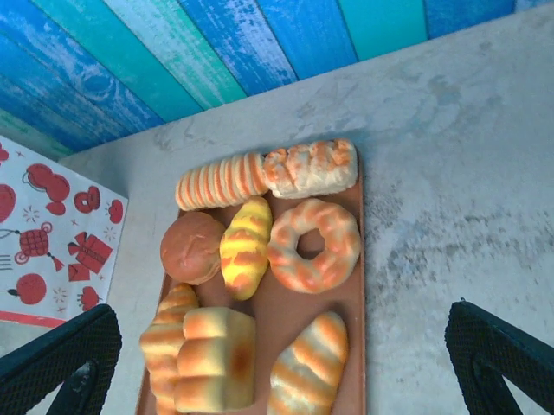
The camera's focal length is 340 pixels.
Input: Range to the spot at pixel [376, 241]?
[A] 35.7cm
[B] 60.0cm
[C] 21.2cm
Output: A
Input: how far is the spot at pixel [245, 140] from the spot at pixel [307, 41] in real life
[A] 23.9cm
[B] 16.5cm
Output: B
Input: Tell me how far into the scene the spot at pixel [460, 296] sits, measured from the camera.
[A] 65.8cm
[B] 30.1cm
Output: B
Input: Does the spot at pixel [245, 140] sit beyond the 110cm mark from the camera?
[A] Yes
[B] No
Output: B
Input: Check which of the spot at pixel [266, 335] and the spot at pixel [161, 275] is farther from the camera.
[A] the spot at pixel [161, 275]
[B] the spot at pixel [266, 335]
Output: A
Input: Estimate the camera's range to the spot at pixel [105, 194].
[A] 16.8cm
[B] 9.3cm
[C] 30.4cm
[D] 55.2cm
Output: D
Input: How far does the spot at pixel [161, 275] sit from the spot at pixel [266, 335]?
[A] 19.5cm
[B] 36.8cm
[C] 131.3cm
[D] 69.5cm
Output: A
